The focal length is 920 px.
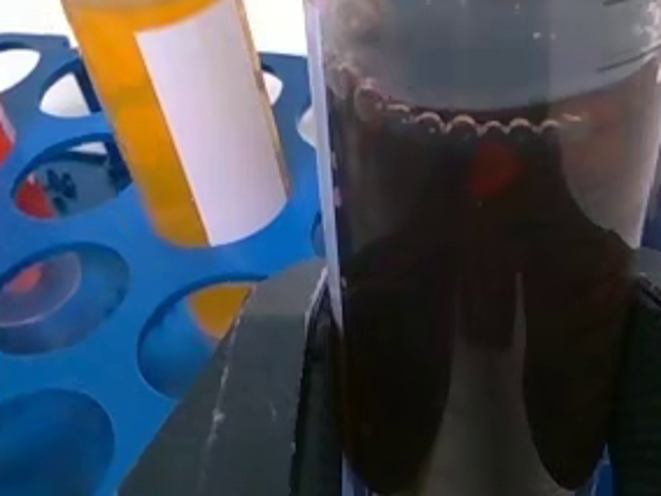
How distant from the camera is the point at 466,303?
71mm

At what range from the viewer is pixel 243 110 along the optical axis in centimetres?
16.2

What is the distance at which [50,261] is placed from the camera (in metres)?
0.180

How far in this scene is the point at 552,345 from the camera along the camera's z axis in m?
0.074

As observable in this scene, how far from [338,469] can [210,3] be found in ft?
0.290

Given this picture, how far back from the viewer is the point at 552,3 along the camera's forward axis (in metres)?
0.062

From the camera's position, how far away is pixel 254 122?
16.6cm

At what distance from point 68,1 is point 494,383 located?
0.107m

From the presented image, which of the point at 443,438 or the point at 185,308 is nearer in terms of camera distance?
the point at 443,438

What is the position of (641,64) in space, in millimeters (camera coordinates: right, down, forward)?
(22, -13, 65)

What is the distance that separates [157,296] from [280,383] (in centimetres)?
9.6

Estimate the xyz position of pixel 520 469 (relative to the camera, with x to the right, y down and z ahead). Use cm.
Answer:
(1.7, 1.9, 8.0)

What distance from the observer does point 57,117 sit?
213 mm

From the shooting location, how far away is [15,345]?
0.546 feet

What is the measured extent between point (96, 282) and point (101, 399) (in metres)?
0.038

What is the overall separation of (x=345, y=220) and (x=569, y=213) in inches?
0.71

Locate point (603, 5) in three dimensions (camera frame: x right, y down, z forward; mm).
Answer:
(19, -17, 62)

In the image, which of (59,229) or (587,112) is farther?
(59,229)

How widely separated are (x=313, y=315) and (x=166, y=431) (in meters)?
0.018

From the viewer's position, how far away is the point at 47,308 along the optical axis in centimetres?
17.4

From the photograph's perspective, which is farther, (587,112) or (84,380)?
(84,380)
